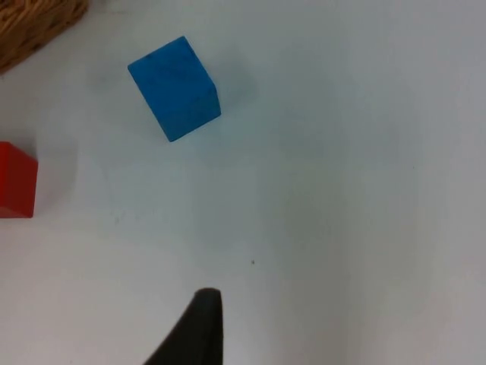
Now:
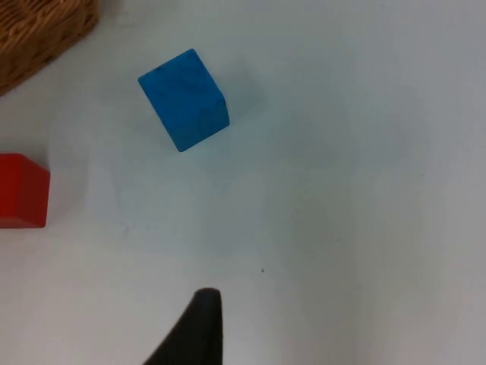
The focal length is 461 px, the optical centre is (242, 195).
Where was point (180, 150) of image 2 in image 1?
[170, 140]
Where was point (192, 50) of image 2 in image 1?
[183, 38]
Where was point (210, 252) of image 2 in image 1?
[201, 243]
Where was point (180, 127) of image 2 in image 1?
[170, 116]
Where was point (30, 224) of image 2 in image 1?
[18, 214]
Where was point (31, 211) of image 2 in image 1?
[19, 201]
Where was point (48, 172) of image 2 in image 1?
[36, 161]
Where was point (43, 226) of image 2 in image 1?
[31, 216]
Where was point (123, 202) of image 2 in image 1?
[113, 192]
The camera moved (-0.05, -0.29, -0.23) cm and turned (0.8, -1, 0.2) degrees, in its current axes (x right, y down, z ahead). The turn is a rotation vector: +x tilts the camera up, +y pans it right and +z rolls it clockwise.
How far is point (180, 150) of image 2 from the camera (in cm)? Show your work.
Same point in image 1: (170, 140)
Lens distortion: small
Corrected for the turn = (170, 140) rotated by (-0.8, 1, -0.2) degrees = (178, 147)
Shift in y = 147 - 150 = -3 px, too small to triangulate
Depth: about 38.5 cm
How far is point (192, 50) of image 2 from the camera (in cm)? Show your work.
Same point in image 1: (183, 38)
Lens distortion: small
Corrected for the turn = (183, 38) rotated by (-0.8, 1, -0.2) degrees = (191, 46)
Shift in y = 46 - 50 = -4 px, too small to triangulate
Depth: about 35.9 cm
